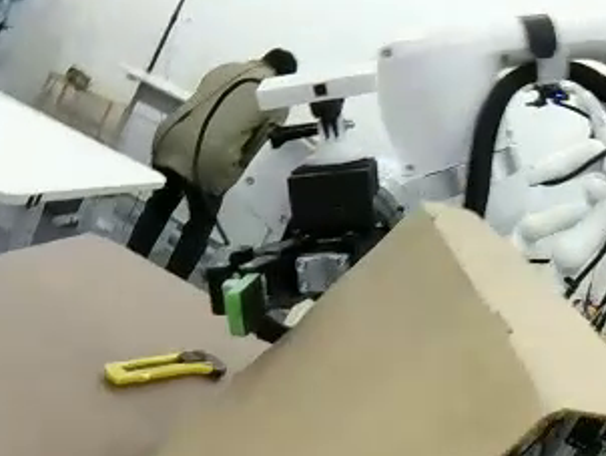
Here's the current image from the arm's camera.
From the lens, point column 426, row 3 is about 400 cm away.
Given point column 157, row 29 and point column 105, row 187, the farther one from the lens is point column 157, row 29.
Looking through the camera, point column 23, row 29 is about 442 cm away.
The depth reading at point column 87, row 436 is 48 cm.
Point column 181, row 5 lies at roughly 423 cm from the camera.
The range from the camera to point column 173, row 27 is 423 cm.
